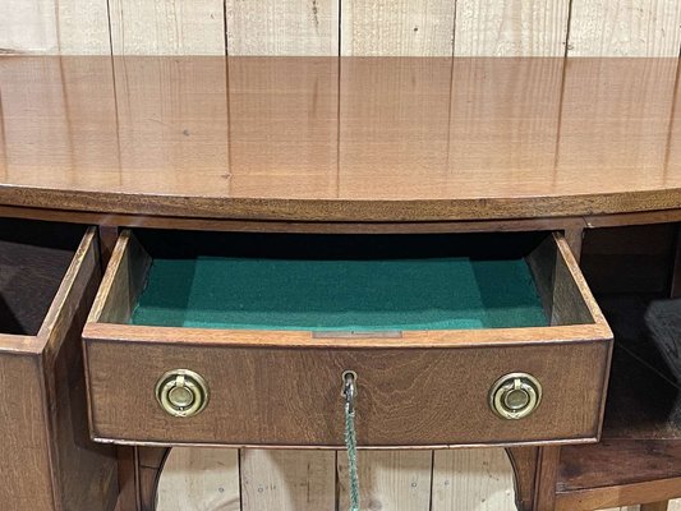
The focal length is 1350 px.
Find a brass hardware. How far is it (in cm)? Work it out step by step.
Position in the image: (182, 392)
Edge pixels: (156, 387), (207, 397)
Apparent span = √((207 − 156)² + (397 − 387)²) = 52 px
Real span ≈ 5.2 cm
Depth = focal length × real span ÷ apparent span = 1350 × 5.2 ÷ 52 = 135.0 cm
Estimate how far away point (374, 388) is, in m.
1.36
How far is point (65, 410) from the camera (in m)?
1.41
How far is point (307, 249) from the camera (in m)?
1.77
